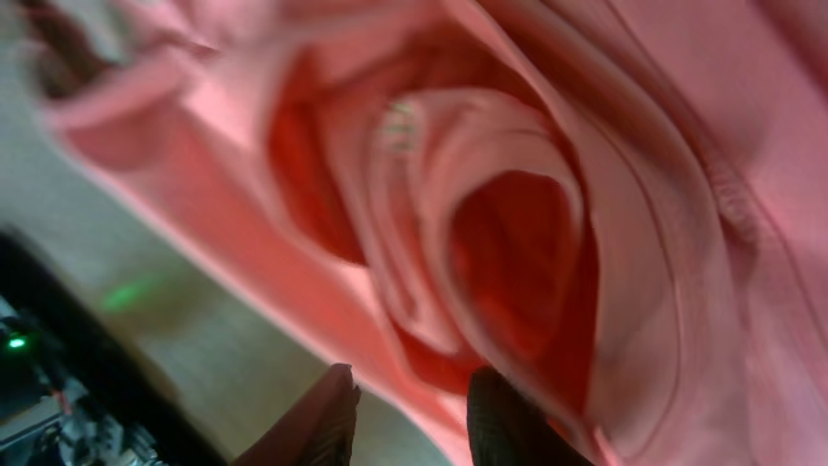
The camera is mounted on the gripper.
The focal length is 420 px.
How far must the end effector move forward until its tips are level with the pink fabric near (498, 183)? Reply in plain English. The approach-axis offset between the TCP and the pink fabric is 1.3 inches.
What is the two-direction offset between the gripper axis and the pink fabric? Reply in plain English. The horizontal and vertical correction to target the pink fabric is 0.9 inches to the right and 1.5 inches up.
